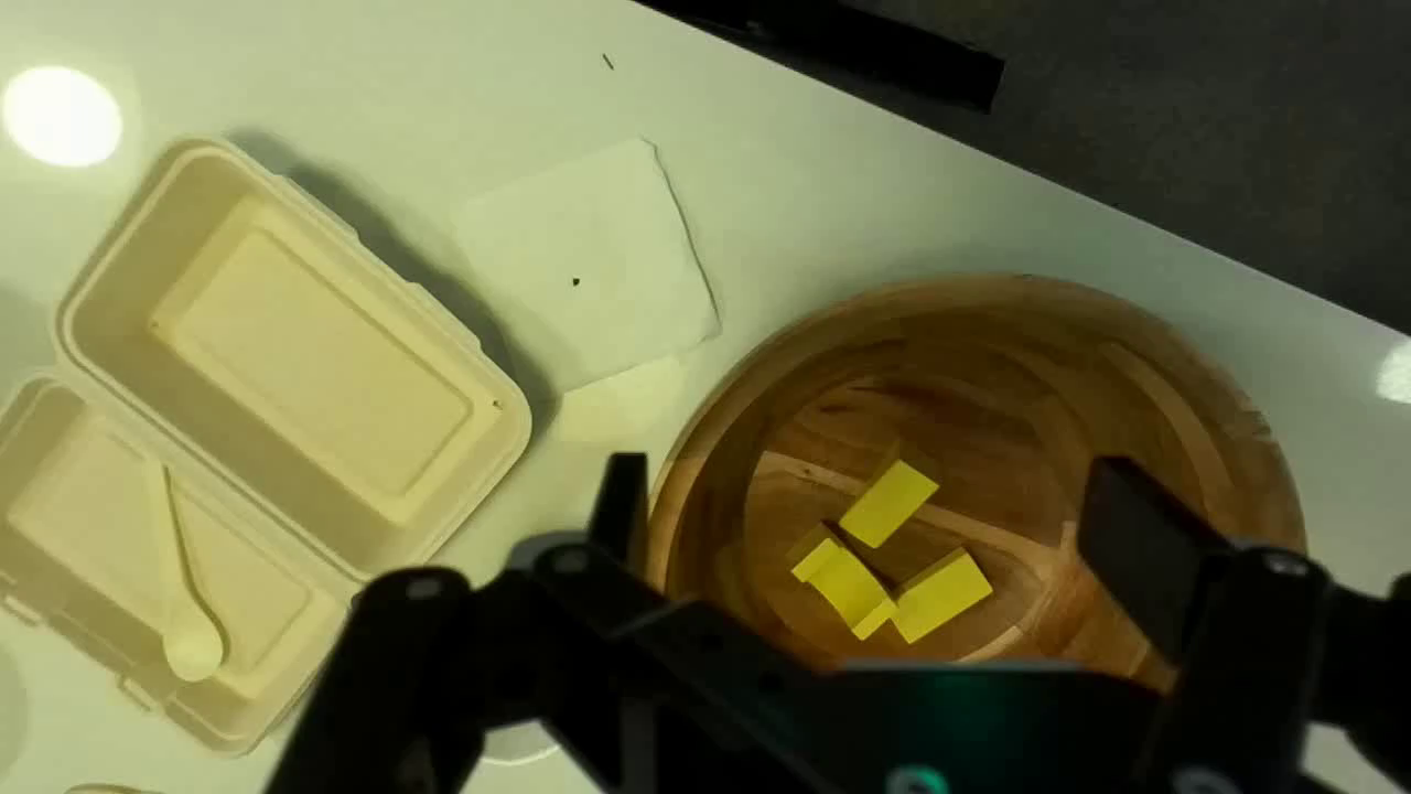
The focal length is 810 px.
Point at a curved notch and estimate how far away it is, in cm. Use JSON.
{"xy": [844, 586], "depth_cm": 47.0}
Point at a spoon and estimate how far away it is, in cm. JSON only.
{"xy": [190, 629], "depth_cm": 51.4}
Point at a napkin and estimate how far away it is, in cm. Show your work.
Position in the image: (595, 259)
Edges: (548, 170), (622, 370)
Span in pixels = sqrt((622 - 548)^2 + (370 - 170)^2) = 213 px
Physical span ≈ 12.2 cm
Depth = focal length * physical span / span in pixels = 810 * 12.2 / 213 = 46.4 cm
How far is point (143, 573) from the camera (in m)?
0.512
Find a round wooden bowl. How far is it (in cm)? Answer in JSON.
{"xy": [998, 297], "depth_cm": 36.0}
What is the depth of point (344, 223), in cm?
47.0
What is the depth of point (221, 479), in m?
0.465
